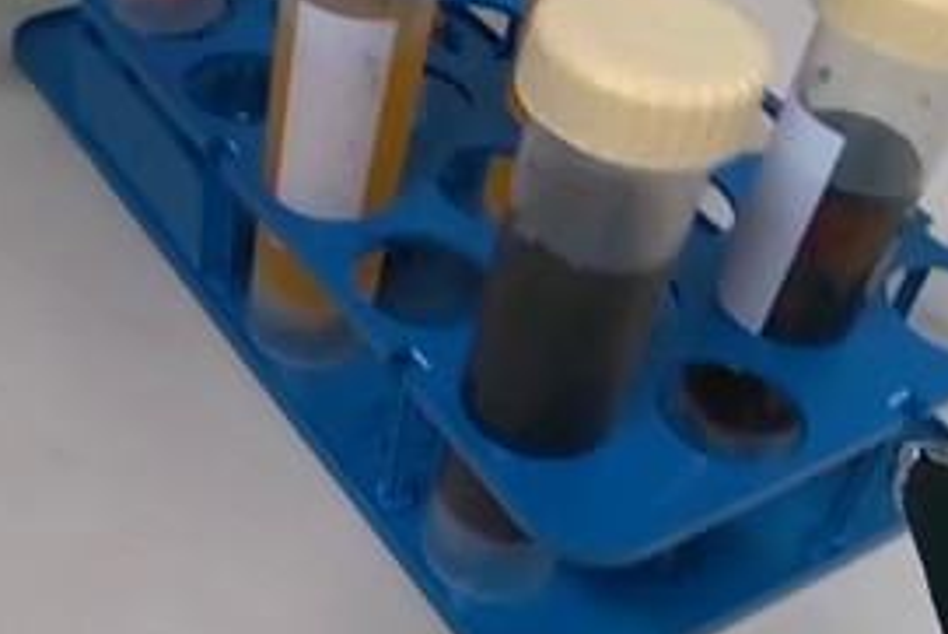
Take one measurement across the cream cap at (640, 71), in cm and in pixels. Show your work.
Actual span ≈ 3.3 cm
Edges: (529, 34), (758, 110)
Span in the image = sqrt((758 - 529)^2 + (110 - 34)^2) = 241 px
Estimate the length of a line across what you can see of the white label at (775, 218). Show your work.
Actual span ≈ 4.2 cm
Edges: (734, 318), (818, 118)
Span in the image = sqrt((818 - 734)^2 + (318 - 118)^2) = 217 px
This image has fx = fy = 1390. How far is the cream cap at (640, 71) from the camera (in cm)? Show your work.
Distance from the camera = focal length * actual span / span in the image = 1390 * 3.3 / 241 = 19.0 cm
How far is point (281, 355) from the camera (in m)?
0.300
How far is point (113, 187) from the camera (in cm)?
34.2
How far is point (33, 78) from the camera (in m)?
0.369
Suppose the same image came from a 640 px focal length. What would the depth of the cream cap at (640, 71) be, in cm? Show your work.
Distance from the camera = focal length * actual span / span in the image = 640 * 3.3 / 241 = 8.8 cm
